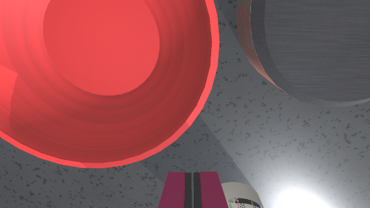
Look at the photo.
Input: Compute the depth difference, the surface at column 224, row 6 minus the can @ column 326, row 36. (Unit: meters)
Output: 0.028 meters
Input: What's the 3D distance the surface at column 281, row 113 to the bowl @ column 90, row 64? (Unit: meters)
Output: 0.114 meters
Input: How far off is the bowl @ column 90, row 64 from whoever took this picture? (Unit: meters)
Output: 0.123 meters
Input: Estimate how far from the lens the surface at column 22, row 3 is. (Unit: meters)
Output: 0.108 meters
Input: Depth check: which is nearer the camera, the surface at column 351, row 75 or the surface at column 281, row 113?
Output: the surface at column 351, row 75
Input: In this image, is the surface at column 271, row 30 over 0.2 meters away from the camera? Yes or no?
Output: no
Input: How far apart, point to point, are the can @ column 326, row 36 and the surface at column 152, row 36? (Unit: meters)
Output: 0.079 meters
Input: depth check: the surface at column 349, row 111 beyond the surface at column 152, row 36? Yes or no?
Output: yes
